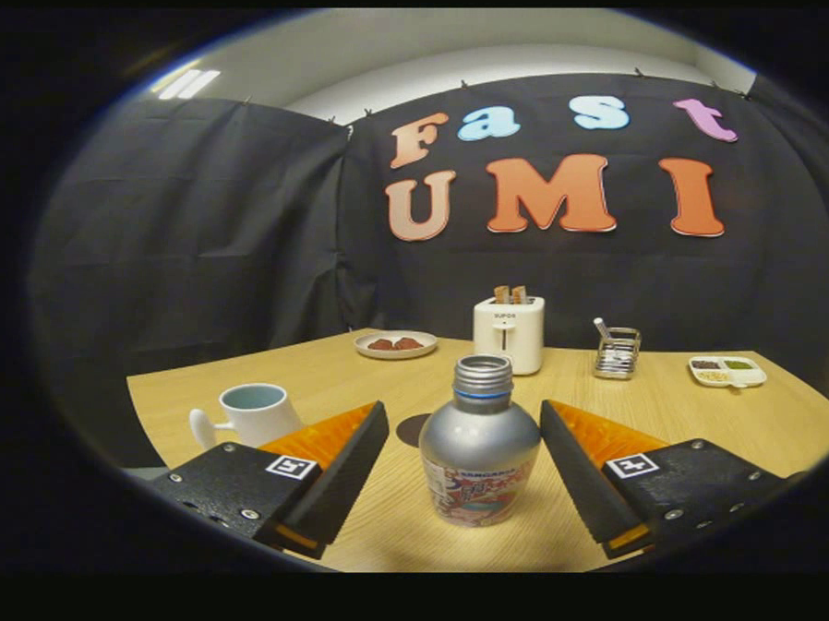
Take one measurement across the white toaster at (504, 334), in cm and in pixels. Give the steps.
True span ≈ 12.9 cm
Edges: (473, 334), (543, 336)
Span in the image = √((543 - 473)² + (336 - 334)²) = 70 px
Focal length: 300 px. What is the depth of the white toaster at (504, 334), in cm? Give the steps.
Depth = focal length · true span / span in the image = 300 · 12.9 / 70 = 55.3 cm
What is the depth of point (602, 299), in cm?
77.3
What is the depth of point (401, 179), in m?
1.025
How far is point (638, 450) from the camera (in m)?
0.085
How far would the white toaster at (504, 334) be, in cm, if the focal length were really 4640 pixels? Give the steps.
Depth = focal length · true span / span in the image = 4640 · 12.9 / 70 = 855.1 cm
